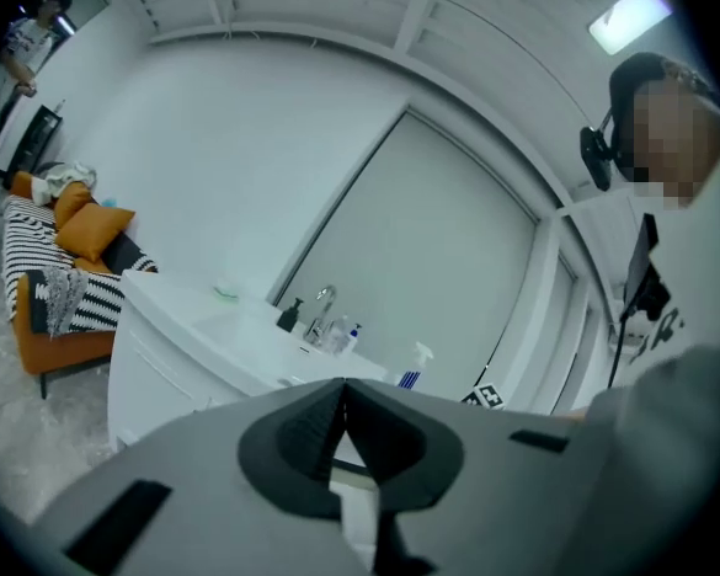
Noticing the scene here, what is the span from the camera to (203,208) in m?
0.727

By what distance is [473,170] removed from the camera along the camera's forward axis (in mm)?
1260

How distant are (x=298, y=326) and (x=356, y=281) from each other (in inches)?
16.42

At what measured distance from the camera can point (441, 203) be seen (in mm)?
1177

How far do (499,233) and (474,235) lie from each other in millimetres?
296

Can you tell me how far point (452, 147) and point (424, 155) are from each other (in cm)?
34.2

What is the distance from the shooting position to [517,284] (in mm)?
1331

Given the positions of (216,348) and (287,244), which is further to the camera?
(287,244)

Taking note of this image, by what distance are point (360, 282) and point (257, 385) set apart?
0.805 meters

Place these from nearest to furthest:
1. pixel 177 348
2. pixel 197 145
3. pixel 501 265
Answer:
pixel 177 348
pixel 197 145
pixel 501 265

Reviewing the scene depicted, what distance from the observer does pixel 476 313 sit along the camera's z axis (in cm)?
123.0

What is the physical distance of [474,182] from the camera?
125.4cm

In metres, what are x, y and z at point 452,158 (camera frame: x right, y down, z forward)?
(0.741, -1.018, 1.220)

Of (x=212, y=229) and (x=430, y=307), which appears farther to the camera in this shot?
(x=430, y=307)

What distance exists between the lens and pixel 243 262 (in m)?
0.768

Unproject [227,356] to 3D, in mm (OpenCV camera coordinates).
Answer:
(-263, 138, 306)

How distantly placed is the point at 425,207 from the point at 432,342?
89.0cm

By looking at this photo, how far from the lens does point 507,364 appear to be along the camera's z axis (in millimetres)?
1136

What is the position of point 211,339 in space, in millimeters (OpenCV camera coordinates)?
(-324, 113, 328)

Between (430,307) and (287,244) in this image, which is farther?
(430,307)

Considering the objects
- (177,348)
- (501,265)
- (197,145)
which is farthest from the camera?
(501,265)

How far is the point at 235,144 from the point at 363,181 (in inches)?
31.37

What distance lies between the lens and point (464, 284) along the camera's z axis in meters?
1.205
